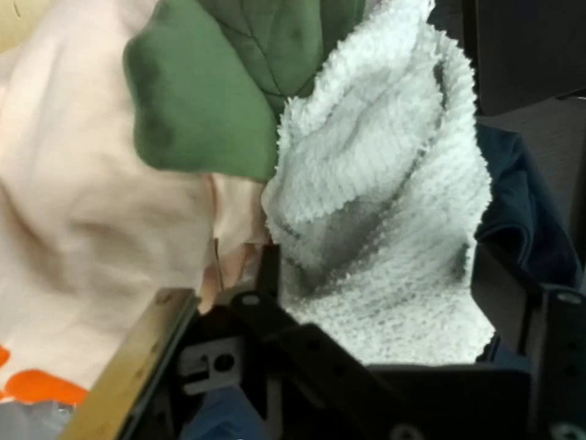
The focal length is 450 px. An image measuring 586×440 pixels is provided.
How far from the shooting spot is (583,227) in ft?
4.434

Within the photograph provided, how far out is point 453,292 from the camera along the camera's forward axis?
157mm

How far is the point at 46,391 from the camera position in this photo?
157mm

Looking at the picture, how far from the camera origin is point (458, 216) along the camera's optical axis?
0.151 meters

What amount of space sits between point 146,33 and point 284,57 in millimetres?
50

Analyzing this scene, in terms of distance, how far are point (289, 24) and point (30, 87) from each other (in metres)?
0.096

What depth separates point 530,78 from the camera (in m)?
0.393

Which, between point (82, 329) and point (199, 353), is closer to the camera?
point (199, 353)

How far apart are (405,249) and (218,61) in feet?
0.299

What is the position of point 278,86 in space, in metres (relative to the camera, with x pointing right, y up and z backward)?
(-0.006, 0.051, -0.171)

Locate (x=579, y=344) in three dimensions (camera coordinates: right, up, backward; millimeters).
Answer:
(58, -25, -89)

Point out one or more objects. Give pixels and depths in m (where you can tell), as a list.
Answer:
- towel (395, 202)
- green cloth (206, 103): 0.152 m

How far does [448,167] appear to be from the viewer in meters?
0.151

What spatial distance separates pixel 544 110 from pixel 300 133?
1206mm

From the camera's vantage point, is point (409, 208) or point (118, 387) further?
point (409, 208)

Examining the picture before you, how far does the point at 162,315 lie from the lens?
0.110m

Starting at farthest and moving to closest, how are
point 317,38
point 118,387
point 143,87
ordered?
point 317,38 > point 143,87 > point 118,387

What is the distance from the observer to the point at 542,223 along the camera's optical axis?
32.2 cm
